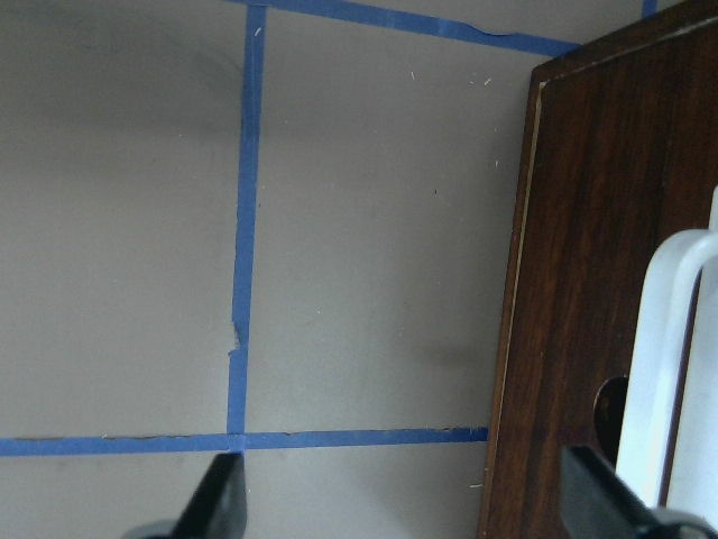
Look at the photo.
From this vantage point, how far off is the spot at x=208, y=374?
29.2cm
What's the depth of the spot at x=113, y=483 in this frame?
28.7cm
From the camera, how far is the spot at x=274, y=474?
30.9cm
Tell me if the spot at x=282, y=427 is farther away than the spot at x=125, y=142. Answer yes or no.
yes
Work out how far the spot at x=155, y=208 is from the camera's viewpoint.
27.3cm
